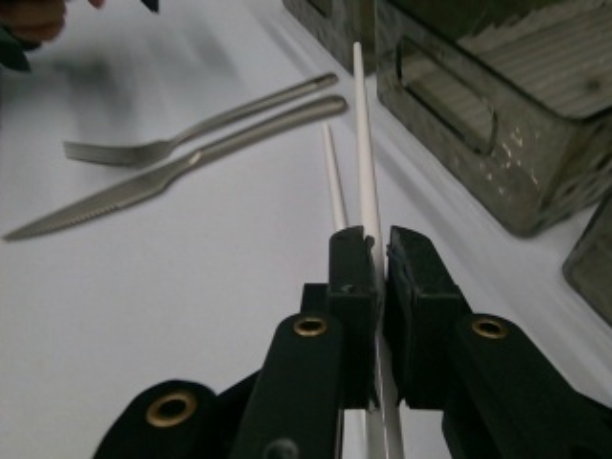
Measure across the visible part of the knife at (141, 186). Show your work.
Real size ≈ 22.2 cm
Edge pixels: (24, 238), (343, 99)
Size in the image = √((343 - 24)² + (238 - 99)²) = 348 px
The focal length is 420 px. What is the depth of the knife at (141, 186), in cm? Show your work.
Distance from the camera = focal length × real size / size in the image = 420 × 22.2 / 348 = 26.8 cm
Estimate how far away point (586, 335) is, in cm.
18.0
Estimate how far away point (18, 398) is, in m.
0.19
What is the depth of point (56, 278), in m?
0.23
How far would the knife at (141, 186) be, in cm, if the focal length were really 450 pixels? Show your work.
Distance from the camera = focal length × real size / size in the image = 450 × 22.2 / 348 = 28.7 cm
